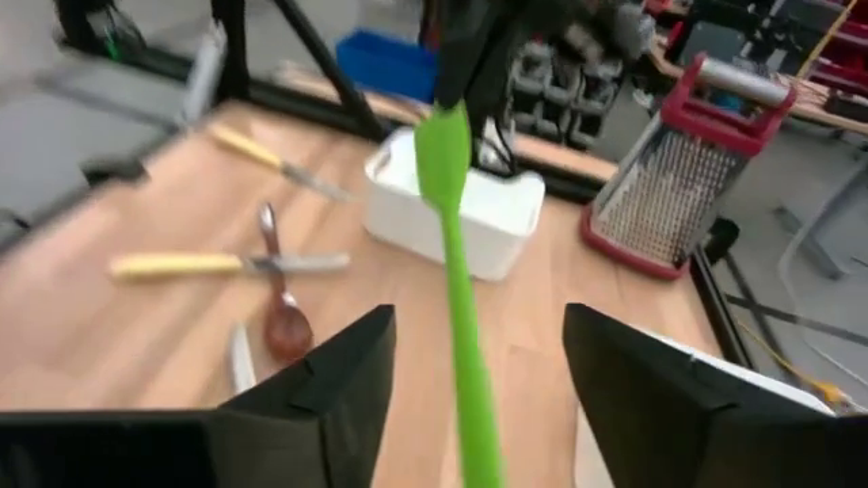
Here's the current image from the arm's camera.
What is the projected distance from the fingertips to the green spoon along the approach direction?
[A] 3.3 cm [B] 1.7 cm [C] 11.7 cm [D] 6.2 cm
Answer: C
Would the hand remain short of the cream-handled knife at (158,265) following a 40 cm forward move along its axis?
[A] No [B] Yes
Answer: A
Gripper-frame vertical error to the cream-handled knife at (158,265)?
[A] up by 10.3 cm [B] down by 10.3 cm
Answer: B
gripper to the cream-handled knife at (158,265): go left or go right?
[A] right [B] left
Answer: B
